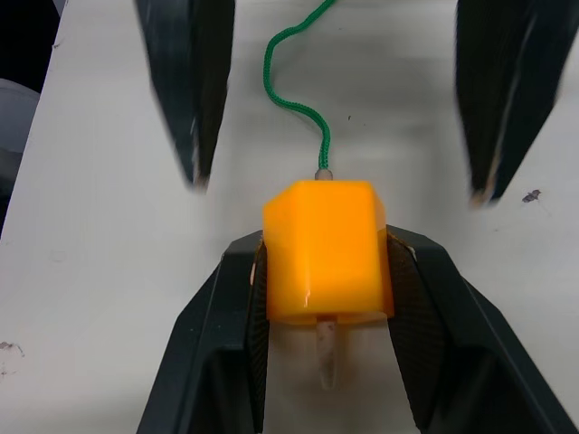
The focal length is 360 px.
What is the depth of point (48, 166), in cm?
11.0
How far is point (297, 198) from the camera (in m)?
0.083
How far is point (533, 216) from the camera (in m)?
0.103
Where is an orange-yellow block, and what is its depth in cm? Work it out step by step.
Position in the image: (326, 248)
Edge pixels: (323, 180), (330, 318)
Size in pixels = sqrt((330 - 323)^2 + (318 - 180)^2) = 138 px
Physical size: about 3.1 cm
Distance from the camera = focal length * physical size / size in pixels = 360 * 3.1 / 138 = 8.1 cm
